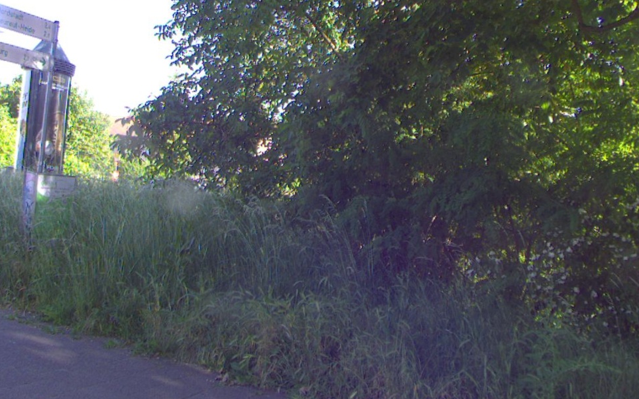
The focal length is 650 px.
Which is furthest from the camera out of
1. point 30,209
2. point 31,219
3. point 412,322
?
point 30,209

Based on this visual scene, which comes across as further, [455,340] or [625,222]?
[625,222]

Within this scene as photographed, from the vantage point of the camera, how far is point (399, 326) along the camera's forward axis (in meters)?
5.06

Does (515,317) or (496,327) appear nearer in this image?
(496,327)

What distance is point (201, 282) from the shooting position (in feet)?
22.4

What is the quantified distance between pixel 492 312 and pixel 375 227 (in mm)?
1824

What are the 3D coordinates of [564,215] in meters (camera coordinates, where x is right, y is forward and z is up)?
(2.66, 7.45, -0.17)

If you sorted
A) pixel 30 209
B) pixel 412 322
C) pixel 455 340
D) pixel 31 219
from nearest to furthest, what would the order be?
1. pixel 412 322
2. pixel 455 340
3. pixel 31 219
4. pixel 30 209

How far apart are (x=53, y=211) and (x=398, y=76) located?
430 cm

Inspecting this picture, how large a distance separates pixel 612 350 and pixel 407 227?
283 centimetres

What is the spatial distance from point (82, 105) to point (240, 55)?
35291 millimetres

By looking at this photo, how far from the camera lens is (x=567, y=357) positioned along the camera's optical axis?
5070 mm

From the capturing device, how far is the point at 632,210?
8482 mm

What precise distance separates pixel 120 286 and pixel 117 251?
382mm

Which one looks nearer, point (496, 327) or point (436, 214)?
point (496, 327)

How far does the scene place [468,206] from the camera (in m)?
7.16

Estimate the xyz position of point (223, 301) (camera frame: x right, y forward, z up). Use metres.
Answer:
(-0.90, 5.97, -0.91)

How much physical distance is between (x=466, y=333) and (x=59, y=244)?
14.8 ft

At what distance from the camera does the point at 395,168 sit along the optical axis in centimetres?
762

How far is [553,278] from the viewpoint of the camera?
22.7ft

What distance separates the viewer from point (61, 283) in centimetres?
661

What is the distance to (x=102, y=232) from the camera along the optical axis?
6.78 metres

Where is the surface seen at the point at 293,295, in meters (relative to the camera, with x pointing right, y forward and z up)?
(-0.26, 6.33, -0.90)
